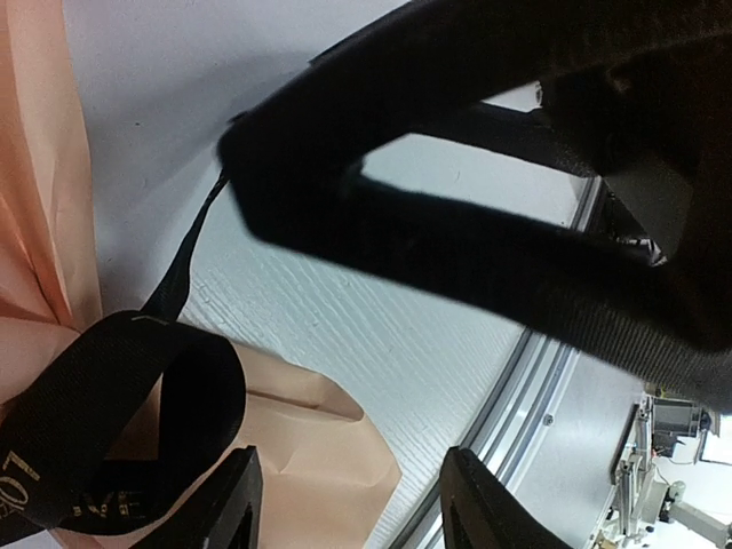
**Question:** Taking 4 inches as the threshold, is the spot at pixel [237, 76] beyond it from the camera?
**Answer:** yes

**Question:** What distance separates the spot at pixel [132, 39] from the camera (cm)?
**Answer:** Close to 13.5 centimetres.

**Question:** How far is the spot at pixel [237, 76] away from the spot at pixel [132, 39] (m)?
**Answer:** It comes to 0.055 metres.

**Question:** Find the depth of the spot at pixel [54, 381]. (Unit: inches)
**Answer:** Around 2.8 inches.

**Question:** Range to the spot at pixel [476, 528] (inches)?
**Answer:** About 2.6 inches.

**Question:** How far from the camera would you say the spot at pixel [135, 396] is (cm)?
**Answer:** I'd say 7.6 centimetres.

